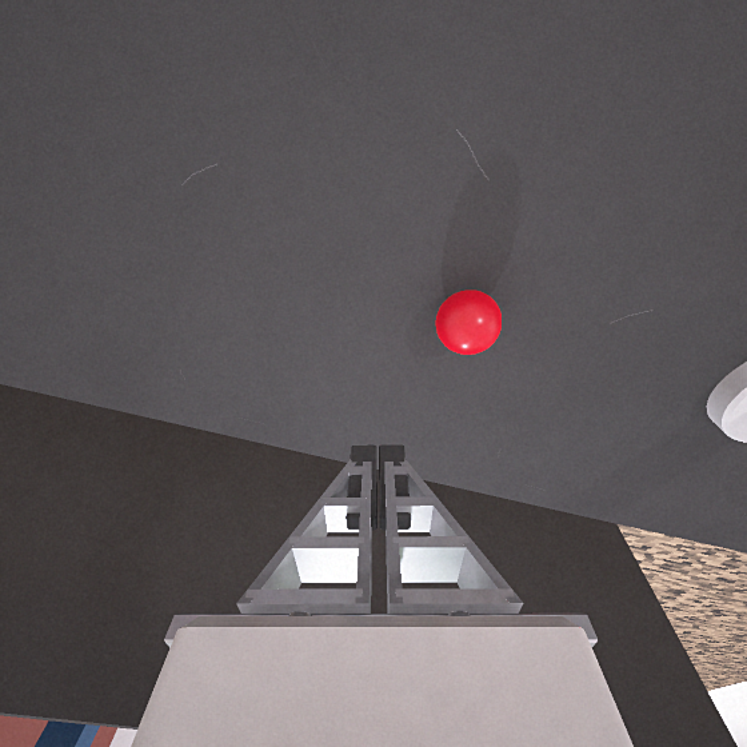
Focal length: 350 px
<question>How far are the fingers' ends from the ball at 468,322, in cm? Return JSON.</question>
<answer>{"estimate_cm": 11.2}</answer>
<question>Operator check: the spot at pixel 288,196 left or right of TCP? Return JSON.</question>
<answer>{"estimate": "left"}</answer>
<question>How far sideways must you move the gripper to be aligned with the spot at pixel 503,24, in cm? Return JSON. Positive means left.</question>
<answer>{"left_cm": -5.9}</answer>
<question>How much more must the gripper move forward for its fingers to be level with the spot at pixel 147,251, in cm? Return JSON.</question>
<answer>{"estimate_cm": 14.3}</answer>
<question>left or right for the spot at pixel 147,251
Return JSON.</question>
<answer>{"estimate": "left"}</answer>
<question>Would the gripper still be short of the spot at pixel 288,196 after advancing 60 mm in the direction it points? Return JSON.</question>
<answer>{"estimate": true}</answer>
